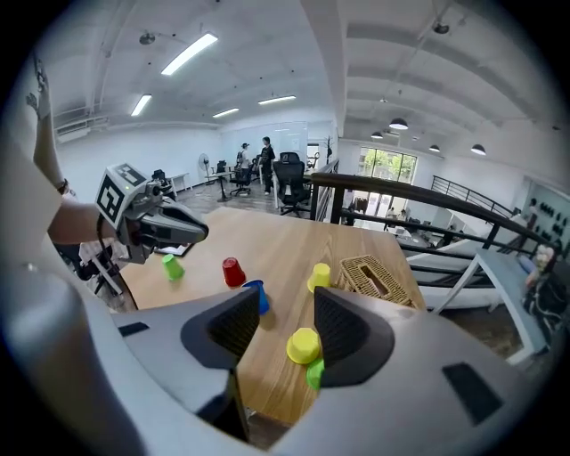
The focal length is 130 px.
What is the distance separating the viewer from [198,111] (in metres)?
4.122

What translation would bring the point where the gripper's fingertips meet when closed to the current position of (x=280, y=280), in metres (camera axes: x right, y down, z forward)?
(-0.019, 0.141, 0.322)

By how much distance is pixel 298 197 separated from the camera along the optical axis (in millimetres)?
2177

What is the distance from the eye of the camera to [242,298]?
3.36 inches

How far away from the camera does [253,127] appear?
5.010 metres

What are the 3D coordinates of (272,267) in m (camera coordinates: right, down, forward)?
(-0.059, 0.165, 0.482)

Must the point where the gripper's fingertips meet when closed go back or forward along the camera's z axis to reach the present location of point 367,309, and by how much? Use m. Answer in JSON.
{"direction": "back", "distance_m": 0.041}

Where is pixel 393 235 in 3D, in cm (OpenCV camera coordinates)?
(59.5, 7.1, 64.8)

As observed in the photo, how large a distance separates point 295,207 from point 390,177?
574.5cm

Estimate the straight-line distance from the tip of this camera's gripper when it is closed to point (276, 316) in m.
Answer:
0.294

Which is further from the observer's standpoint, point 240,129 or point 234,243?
point 240,129

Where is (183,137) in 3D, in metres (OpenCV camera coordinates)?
(-4.261, -3.504, 4.140)

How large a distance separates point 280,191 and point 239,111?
5.298 m

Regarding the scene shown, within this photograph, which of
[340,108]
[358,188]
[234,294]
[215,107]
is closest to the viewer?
[234,294]

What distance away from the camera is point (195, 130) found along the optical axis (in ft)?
14.698

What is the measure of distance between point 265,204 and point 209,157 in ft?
15.244

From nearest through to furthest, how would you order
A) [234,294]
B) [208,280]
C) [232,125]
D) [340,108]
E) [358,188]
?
1. [234,294]
2. [208,280]
3. [358,188]
4. [340,108]
5. [232,125]

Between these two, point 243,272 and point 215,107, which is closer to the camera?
point 243,272

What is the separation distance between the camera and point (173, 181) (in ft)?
13.773

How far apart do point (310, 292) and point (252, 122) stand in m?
6.594

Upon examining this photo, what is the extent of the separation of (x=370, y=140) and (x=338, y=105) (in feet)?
13.595

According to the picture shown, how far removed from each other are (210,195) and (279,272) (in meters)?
4.648

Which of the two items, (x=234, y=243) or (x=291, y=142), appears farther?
(x=291, y=142)

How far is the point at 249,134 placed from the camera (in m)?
5.180

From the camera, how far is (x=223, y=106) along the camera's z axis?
4273mm

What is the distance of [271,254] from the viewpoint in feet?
1.796

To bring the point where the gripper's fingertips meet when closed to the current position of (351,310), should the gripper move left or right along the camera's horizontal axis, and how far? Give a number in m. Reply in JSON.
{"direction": "right", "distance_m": 0.046}
